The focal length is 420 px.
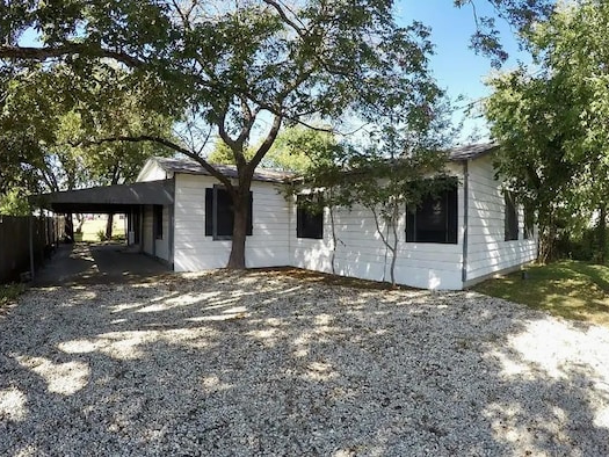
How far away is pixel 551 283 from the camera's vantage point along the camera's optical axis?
450 cm

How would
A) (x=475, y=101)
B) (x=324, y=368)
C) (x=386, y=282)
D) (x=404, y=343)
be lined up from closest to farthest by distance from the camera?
(x=324, y=368), (x=404, y=343), (x=475, y=101), (x=386, y=282)

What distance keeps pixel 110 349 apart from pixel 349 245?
616 centimetres

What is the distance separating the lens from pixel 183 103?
14.7ft

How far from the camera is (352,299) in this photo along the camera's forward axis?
6831 millimetres

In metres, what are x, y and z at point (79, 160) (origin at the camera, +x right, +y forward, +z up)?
(-10.53, 19.75, 3.17)

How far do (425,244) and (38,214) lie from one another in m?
10.4

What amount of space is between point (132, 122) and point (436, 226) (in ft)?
22.3

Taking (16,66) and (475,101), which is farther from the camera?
(475,101)

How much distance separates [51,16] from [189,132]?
9061mm

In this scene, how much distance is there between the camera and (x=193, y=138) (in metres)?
13.2

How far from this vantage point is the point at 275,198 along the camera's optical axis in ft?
37.2

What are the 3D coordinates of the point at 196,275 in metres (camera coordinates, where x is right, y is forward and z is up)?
(-2.42, 9.47, -1.05)

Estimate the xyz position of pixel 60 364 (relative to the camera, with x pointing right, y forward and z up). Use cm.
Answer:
(-211, 366, -118)

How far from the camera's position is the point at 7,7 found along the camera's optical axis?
387cm

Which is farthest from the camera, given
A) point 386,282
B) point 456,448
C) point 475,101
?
point 386,282

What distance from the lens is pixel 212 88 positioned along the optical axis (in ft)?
13.6

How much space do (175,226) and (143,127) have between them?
250 centimetres

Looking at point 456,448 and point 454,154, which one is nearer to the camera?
point 456,448

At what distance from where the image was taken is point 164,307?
620cm

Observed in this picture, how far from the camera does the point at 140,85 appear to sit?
5.28 metres

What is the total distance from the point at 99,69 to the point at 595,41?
559cm

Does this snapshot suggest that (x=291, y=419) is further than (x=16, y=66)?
No
